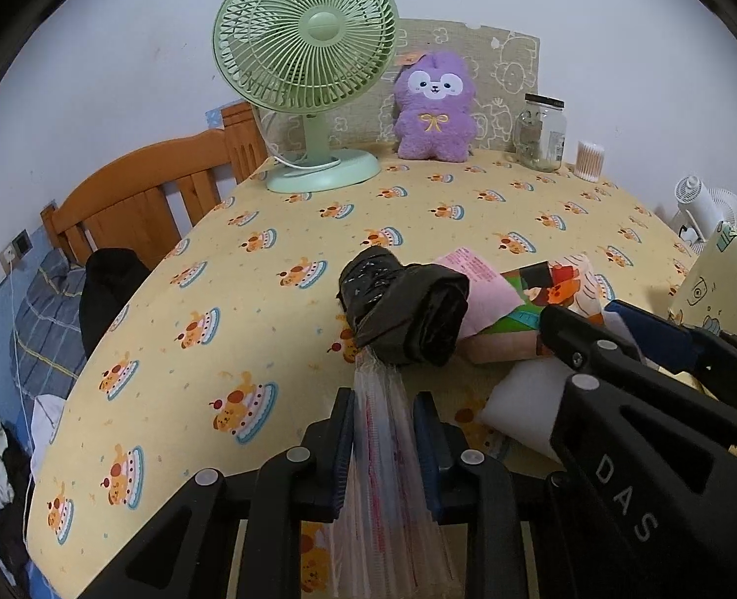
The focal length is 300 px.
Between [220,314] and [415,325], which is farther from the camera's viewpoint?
[220,314]

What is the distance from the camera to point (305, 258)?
0.802 ft

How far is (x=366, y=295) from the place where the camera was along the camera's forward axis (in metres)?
0.145

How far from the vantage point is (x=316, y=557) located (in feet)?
0.276

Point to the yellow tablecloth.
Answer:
[260, 291]

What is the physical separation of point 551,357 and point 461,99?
1.534 ft

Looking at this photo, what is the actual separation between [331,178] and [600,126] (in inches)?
24.06

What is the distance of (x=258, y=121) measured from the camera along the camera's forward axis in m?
0.495

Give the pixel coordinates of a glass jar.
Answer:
[543, 134]

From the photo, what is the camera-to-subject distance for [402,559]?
0.065 meters

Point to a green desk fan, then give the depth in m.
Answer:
[309,75], 0.254 m

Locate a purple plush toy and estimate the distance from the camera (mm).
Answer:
[435,109], 410 mm

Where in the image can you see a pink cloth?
(477,291)

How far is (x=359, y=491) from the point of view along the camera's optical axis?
0.086 m

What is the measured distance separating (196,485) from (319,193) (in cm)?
36.0

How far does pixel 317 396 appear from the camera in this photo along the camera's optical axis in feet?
0.474

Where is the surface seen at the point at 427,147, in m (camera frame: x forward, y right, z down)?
(0.447, 0.094, -0.251)

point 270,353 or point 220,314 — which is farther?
point 220,314

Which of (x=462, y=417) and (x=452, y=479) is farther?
(x=462, y=417)

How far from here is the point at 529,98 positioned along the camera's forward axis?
37.7 cm

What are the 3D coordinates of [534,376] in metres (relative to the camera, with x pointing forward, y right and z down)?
(0.114, 0.072, 0.032)

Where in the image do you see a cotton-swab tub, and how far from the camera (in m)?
(590, 161), 0.405 m

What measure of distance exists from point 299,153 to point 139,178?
1.597 feet
